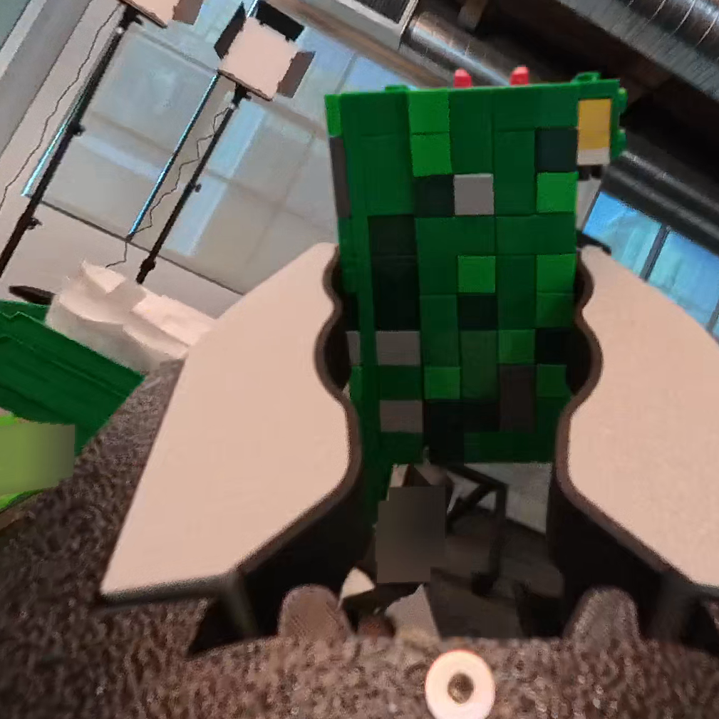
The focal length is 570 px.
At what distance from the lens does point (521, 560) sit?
12.167 feet

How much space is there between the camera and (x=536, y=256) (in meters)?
0.108

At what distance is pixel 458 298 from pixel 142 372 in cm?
60.2

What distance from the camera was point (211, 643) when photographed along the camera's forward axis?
6.8 cm

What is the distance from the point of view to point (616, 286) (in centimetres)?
10.2

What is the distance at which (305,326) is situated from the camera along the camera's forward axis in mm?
102

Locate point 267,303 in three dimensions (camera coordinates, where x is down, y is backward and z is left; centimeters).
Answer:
(-1.1, -10.8, 1.5)

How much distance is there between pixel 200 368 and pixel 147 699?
4.9 cm

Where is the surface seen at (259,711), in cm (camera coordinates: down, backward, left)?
(2.9, -5.4, 0.7)

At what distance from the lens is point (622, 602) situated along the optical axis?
0.059 metres

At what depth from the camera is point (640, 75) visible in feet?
10.913

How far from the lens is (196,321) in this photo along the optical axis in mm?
670

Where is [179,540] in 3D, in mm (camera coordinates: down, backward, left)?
(20, -73, 19)

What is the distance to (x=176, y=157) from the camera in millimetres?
4202
